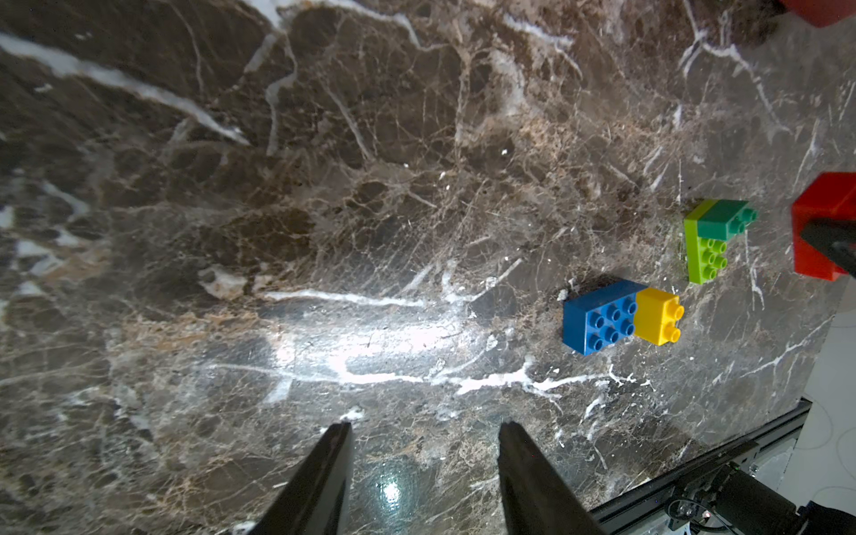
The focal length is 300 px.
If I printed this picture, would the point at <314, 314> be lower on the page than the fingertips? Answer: no
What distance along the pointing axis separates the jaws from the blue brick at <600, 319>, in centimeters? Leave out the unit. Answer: 10.4
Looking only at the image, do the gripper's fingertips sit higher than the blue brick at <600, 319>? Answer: no
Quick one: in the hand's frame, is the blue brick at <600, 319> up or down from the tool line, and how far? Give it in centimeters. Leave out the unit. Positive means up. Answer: -3.2
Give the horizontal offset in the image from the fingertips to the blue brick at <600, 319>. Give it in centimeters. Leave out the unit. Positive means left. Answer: -11.9
